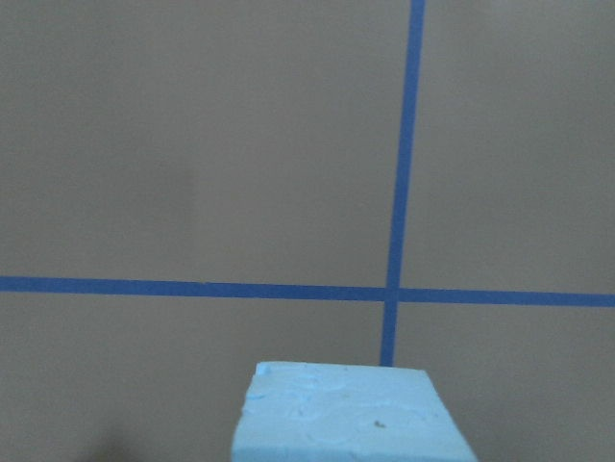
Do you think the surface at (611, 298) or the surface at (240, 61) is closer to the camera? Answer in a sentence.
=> Weighing the surface at (611, 298) against the surface at (240, 61) for camera distance, the nearer is the surface at (240, 61).
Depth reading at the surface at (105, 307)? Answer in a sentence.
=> The surface at (105, 307) is at a depth of 294 mm.
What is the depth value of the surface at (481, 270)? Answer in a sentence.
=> By my estimate, the surface at (481, 270) is 328 mm from the camera.
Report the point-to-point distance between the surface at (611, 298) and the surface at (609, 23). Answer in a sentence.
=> Between the surface at (611, 298) and the surface at (609, 23), the distance is 206 mm.
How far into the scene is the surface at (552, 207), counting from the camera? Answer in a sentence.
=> The camera is separated from the surface at (552, 207) by 331 mm.
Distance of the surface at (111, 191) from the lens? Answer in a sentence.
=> The surface at (111, 191) appears at a camera distance of 288 mm.
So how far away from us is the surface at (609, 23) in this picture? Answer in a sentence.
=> In camera coordinates, the surface at (609, 23) has a depth of 326 mm.
